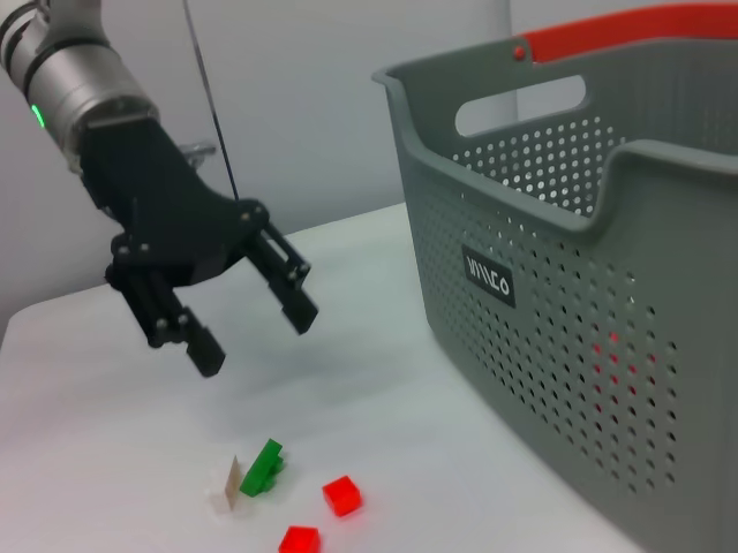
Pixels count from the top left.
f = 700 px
Q: Give me the range from the camera to pixel (120, 349).
1: 374 millimetres
2: 142 millimetres
3: 231 millimetres
4: 607 millimetres
A: 4
Q: Give me the range from the camera to pixel (589, 530).
1: 344 millimetres
2: 1223 millimetres
3: 648 millimetres
4: 2307 millimetres
A: 1
Q: Give me the range from the camera to pixel (167, 157).
1: 739 millimetres
2: 412 millimetres
A: 2
Q: Give me the range from the camera to pixel (438, 440).
1: 223 millimetres
2: 805 millimetres
3: 117 millimetres
4: 423 millimetres
A: 4
Q: Give me the range from the camera to pixel (255, 241).
1: 309 millimetres
2: 434 millimetres
A: 2
Q: Give me the range from the camera to pixel (292, 232).
1: 853 millimetres
2: 516 millimetres
3: 312 millimetres
4: 1412 millimetres
A: 1
Q: I need the actual distance from pixel (167, 157) to pixel (120, 349), not the on-screen one.
1: 533 millimetres
2: 256 millimetres
A: 2
